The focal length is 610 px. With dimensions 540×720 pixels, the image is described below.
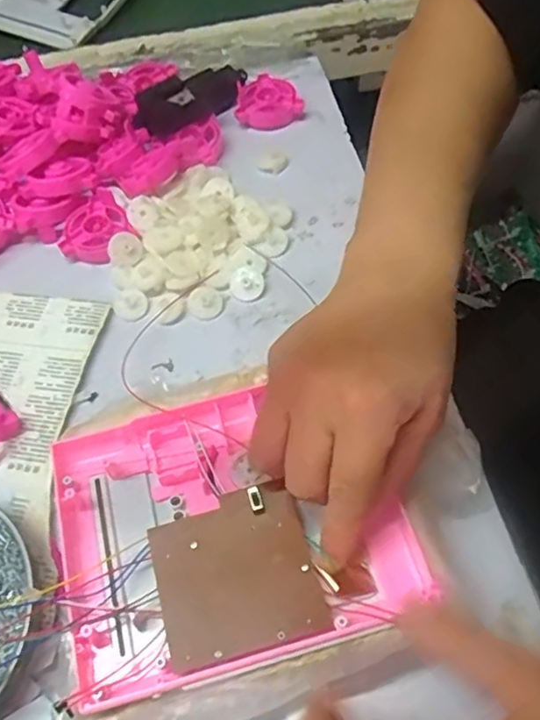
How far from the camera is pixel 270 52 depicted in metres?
0.551

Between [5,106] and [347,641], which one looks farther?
[5,106]

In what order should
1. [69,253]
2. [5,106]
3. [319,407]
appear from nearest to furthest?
[319,407], [69,253], [5,106]

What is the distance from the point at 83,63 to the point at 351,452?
1.526ft

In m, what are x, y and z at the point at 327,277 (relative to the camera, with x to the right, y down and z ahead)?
(0.039, -0.056, 0.420)

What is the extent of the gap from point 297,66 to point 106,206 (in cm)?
22.5

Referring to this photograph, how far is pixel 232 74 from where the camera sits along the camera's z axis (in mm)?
517

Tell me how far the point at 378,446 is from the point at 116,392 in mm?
191

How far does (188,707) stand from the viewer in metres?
0.254

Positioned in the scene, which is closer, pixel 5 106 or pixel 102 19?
pixel 5 106

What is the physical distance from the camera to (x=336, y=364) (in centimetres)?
25.3

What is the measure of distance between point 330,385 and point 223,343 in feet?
0.519

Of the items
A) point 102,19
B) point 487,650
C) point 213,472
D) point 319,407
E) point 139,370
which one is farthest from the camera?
point 102,19

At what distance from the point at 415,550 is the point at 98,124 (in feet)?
1.263

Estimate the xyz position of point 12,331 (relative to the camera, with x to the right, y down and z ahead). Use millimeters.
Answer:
(-174, -19, 408)

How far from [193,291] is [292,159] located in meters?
0.149

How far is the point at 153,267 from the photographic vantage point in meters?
0.425

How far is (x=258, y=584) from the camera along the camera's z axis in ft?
0.907

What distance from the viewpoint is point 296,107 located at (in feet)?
1.678

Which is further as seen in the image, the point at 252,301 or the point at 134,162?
the point at 134,162

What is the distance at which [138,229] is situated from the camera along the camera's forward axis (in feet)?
1.436

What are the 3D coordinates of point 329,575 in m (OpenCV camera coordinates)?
(0.027, 0.100, 0.276)

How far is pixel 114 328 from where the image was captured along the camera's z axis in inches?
15.94
